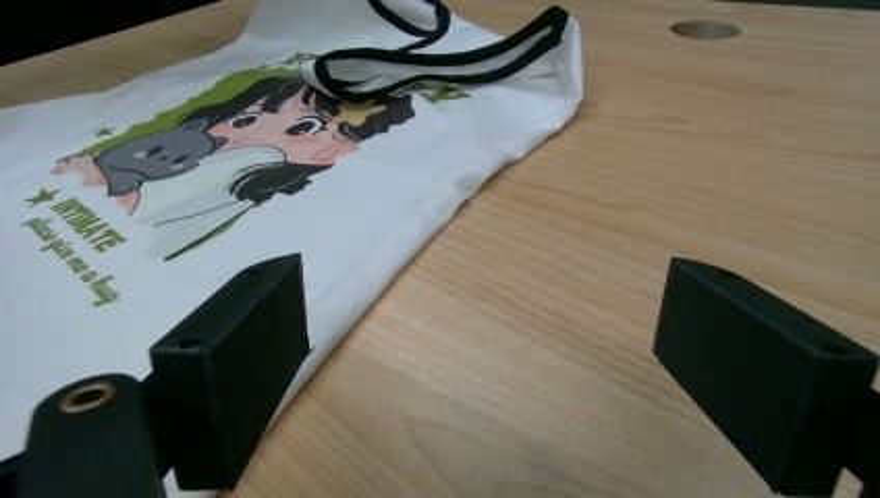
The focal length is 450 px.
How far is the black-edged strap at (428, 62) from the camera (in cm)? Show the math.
Actual size ≈ 15.6 cm
Endpoints: (317, 85), (561, 36)
Size in the image = sqrt((561 - 317)^2 + (85 - 36)^2) = 249 px
Depth = focal length * actual size / size in the image = 450 * 15.6 / 249 = 28.2 cm
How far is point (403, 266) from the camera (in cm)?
17.9
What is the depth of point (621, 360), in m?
0.141
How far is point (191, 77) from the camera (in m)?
0.349
